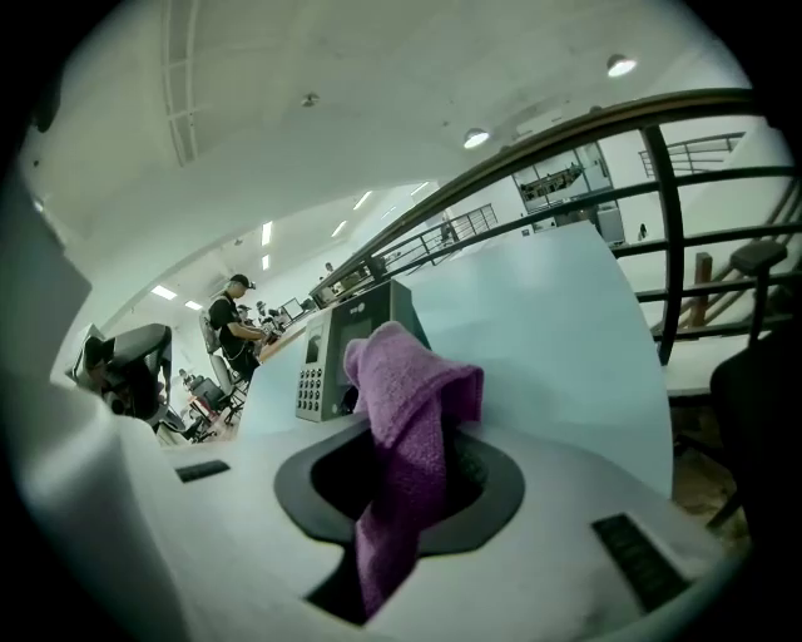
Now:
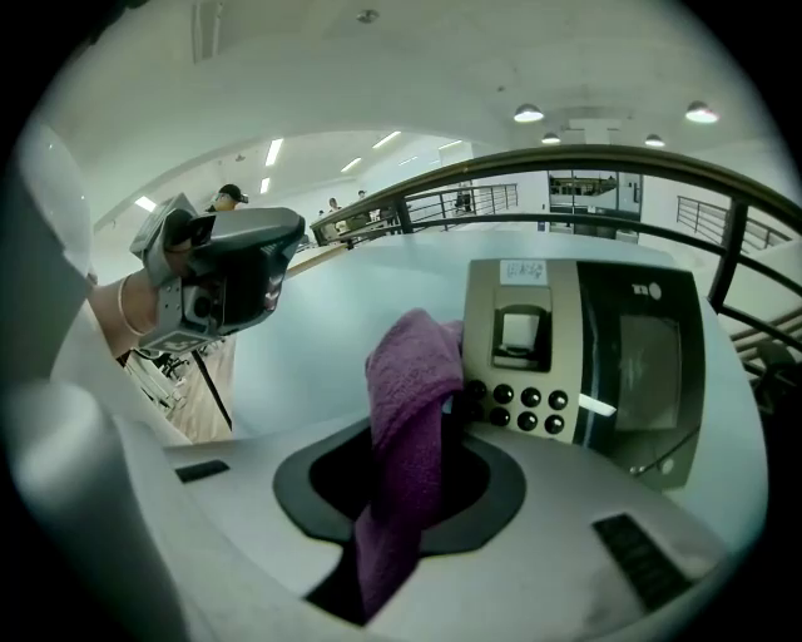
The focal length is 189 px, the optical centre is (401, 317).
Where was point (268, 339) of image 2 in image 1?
[266, 387]
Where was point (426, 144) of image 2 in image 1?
[399, 194]
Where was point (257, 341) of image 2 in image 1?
[260, 390]
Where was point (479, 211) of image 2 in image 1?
[461, 239]
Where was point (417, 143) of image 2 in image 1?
[391, 195]
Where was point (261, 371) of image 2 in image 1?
[258, 405]
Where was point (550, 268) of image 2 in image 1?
[324, 319]
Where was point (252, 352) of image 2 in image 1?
[256, 397]
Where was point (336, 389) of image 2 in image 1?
[290, 403]
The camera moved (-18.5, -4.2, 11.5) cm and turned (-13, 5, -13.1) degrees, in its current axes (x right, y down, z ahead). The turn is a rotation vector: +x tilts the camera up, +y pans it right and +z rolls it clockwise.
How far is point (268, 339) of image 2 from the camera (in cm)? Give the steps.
Same point in image 1: (266, 387)
Lens distortion: too large to triangulate
Depth ~ 32.6 cm
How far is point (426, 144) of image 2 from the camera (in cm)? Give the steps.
Same point in image 1: (399, 194)
Lens distortion: too large to triangulate
Depth ~ 433.9 cm
